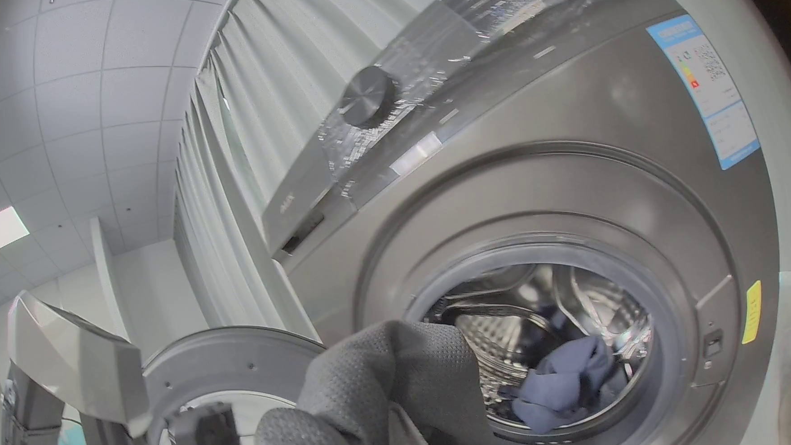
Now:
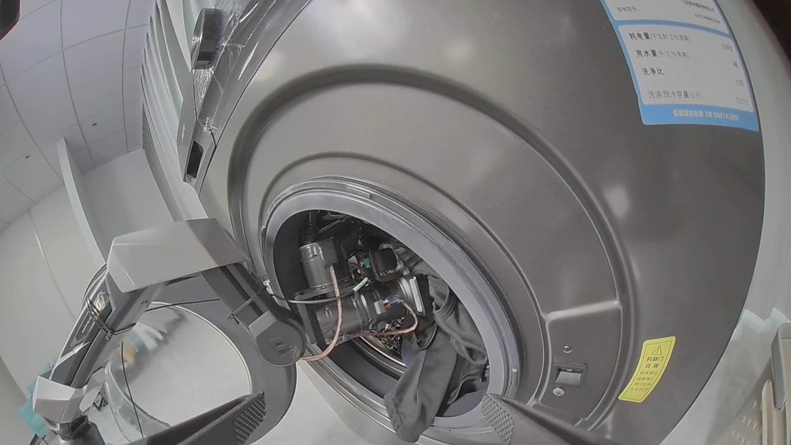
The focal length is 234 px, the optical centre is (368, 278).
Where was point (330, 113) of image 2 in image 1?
[537, 177]
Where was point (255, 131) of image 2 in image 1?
[427, 195]
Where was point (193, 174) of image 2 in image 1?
[289, 248]
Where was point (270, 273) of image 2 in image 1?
hidden
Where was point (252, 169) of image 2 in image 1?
[406, 236]
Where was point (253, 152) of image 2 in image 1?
[414, 217]
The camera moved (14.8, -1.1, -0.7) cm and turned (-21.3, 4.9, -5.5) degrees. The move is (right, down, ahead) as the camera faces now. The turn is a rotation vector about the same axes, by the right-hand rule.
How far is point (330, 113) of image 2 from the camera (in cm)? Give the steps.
Same point in image 1: (537, 177)
Lens distortion: too large to triangulate
Estimated depth ≈ 12.6 cm
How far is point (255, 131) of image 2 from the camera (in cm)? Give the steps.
Same point in image 1: (427, 195)
Lens distortion: too large to triangulate
Estimated depth ≈ 17.4 cm
